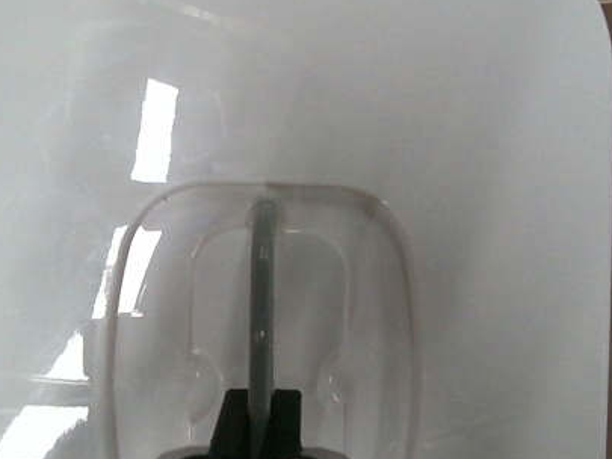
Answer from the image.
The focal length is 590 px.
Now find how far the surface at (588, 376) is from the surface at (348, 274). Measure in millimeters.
91mm

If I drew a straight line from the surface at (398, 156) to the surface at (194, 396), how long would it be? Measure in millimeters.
104mm

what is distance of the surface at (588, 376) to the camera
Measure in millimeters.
204mm

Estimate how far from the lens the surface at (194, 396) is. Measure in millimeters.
192mm

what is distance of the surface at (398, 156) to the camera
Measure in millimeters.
196mm

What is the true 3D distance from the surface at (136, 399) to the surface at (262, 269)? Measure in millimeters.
62mm

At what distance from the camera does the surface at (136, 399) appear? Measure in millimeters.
191mm

